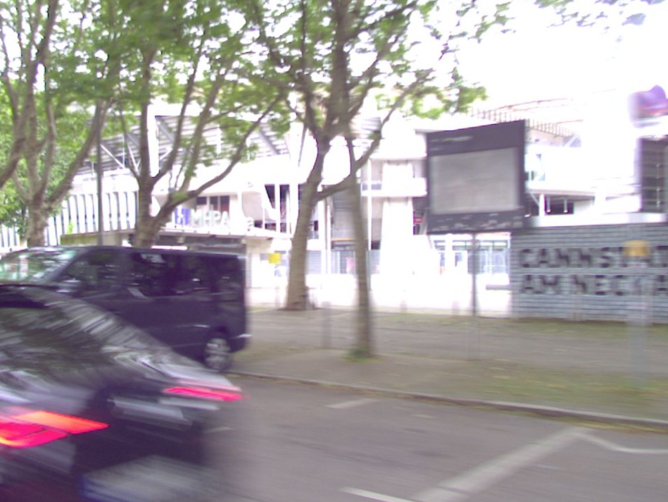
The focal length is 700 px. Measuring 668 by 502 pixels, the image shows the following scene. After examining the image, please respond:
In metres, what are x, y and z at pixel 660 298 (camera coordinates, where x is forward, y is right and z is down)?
(17.90, 7.52, 1.09)

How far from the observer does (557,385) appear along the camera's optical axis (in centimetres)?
1018

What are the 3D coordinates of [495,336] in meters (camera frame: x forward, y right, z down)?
(15.86, 3.38, 1.79)

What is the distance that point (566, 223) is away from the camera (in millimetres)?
19040

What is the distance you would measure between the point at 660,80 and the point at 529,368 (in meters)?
4.42

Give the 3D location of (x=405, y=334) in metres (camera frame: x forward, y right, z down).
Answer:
(16.33, 1.54, 1.84)

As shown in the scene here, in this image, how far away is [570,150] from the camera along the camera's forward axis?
1002 cm

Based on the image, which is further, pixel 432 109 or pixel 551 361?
pixel 432 109

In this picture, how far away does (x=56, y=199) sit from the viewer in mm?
29066

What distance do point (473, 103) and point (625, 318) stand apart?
1200cm

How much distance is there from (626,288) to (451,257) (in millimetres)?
17486

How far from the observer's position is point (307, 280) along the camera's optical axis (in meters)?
21.3

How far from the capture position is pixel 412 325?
58.9 ft

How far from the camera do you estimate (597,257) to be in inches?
734

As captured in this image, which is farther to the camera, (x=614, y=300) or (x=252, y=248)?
(x=252, y=248)

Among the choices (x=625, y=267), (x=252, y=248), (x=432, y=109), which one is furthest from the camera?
(x=252, y=248)

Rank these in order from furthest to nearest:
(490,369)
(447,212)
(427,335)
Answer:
(447,212) → (427,335) → (490,369)

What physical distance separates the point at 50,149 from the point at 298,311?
552 inches

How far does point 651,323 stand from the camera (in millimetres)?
17084

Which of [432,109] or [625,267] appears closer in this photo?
[625,267]

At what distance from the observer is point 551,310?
63.1ft

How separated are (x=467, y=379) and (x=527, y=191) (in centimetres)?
969

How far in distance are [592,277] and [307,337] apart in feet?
25.3
